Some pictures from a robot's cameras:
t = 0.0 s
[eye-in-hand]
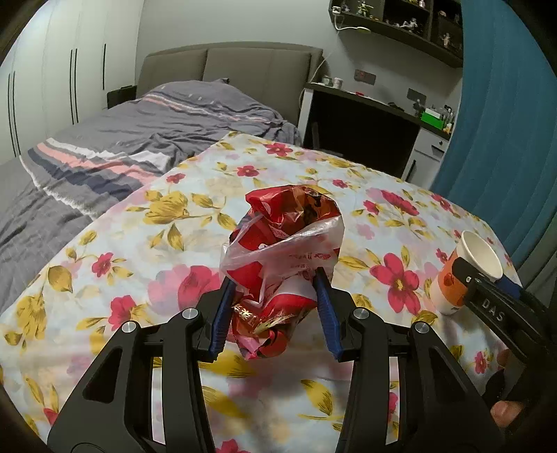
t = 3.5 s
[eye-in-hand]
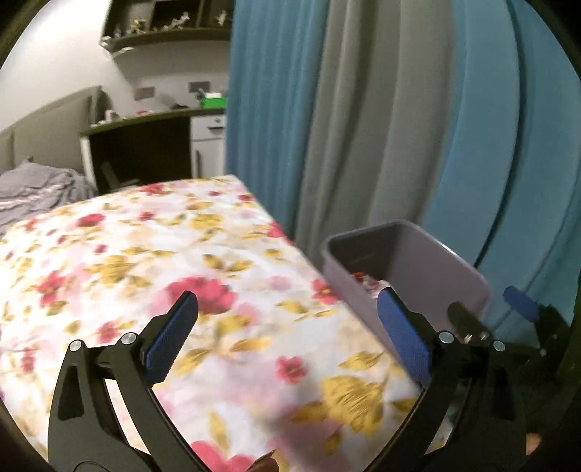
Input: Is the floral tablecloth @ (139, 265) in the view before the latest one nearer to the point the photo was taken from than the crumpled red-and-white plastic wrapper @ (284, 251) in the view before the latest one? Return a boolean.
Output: False
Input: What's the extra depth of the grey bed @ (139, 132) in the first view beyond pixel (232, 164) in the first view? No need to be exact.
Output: ~447 mm
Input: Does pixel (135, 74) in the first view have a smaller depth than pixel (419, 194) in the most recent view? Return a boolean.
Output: False
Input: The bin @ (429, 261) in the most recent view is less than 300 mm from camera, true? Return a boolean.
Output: False
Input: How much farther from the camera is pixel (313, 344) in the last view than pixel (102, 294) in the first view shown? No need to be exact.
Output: 74 mm
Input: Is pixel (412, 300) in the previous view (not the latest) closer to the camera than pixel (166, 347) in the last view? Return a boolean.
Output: False
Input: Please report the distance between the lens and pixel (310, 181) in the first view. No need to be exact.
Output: ~358 mm
